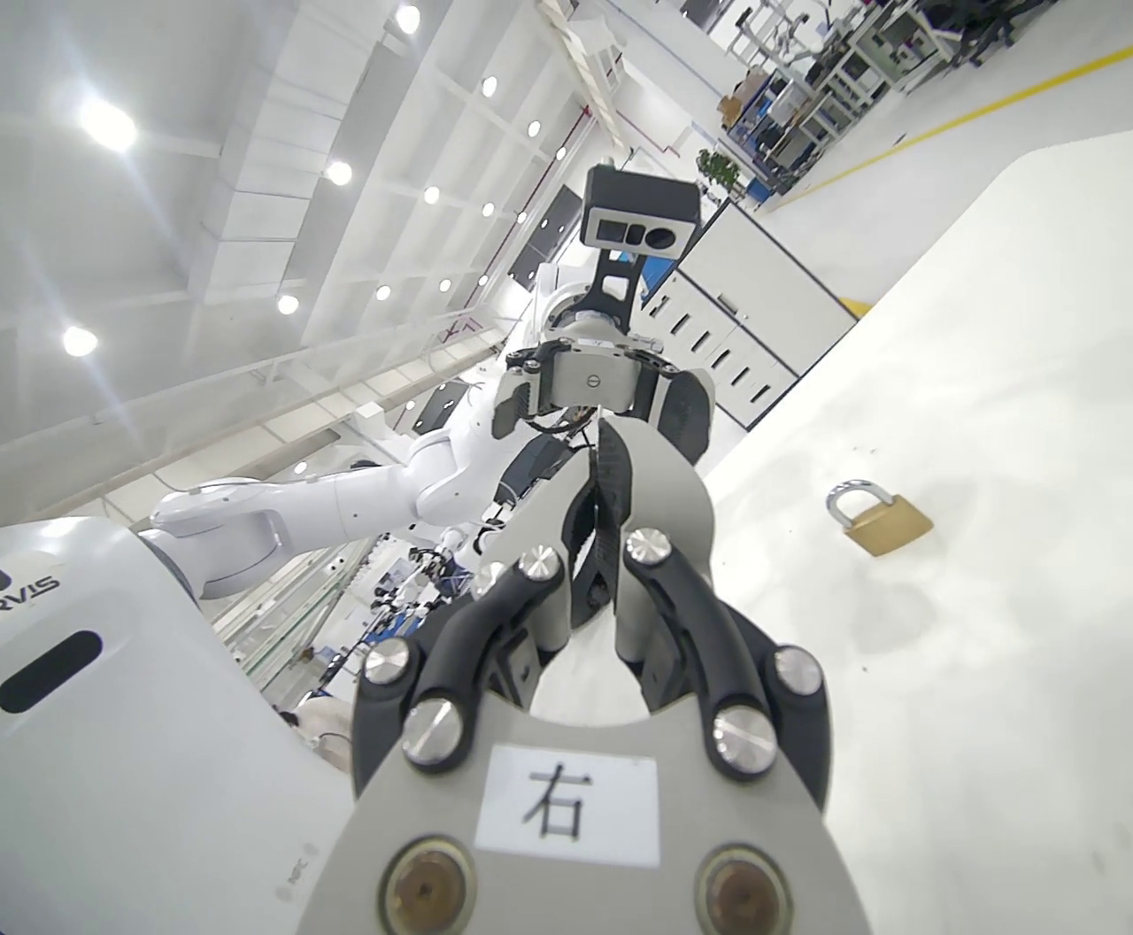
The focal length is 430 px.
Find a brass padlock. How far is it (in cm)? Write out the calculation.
Pixel: (890, 524)
Endpoints: (855, 542), (892, 496)
Size in pixels = √((892 - 855)² + (542 - 496)²) = 59 px
Actual size ≈ 4.0 cm
Depth = focal length × actual size / size in pixels = 430 × 4.0 / 59 = 29.2 cm
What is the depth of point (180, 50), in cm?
206.8
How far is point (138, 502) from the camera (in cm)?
344.9
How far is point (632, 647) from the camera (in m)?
0.09
